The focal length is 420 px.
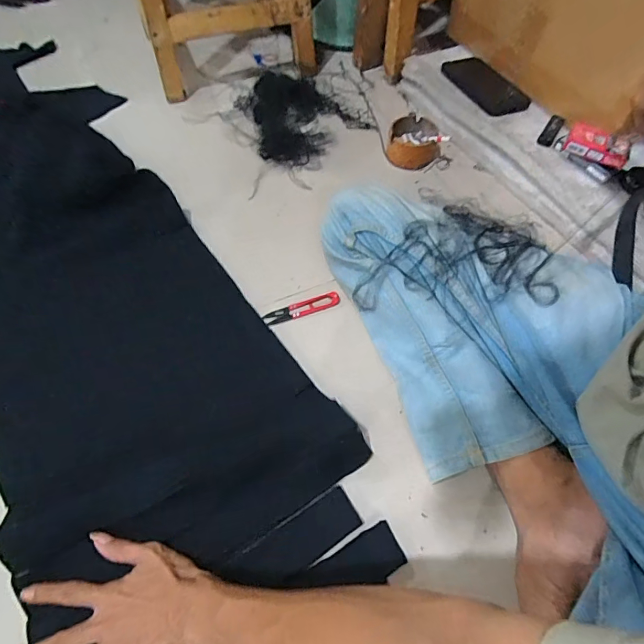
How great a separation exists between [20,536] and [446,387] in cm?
45.5

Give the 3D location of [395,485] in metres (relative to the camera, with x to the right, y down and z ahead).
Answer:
(0.079, 0.176, 0.446)

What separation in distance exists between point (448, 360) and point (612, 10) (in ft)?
1.76

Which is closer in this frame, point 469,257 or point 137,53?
point 469,257

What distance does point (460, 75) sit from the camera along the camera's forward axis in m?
0.75

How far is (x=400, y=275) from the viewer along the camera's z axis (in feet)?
1.60

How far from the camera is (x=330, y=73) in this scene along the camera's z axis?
0.88 metres

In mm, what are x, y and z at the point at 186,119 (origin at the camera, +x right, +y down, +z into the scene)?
(-257, -386, 802)

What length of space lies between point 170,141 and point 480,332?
648 mm

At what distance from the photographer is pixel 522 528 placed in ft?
1.31

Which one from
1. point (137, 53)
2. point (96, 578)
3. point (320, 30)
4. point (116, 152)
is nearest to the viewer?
point (96, 578)

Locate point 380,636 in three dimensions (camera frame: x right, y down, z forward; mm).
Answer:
(30, 160, 208)

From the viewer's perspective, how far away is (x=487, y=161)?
0.71 meters

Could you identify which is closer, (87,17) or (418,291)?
(418,291)

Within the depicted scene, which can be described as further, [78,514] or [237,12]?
[237,12]

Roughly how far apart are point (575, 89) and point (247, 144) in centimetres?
52.3

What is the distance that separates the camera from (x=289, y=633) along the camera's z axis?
0.802 feet

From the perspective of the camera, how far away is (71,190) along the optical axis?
66.8 cm

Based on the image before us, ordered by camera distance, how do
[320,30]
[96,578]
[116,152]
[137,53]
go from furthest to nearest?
[137,53] > [320,30] > [116,152] > [96,578]

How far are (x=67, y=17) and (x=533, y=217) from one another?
1222 mm

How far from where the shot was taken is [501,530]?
42.6 cm

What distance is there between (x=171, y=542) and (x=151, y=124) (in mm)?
720

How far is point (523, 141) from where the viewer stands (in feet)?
2.13
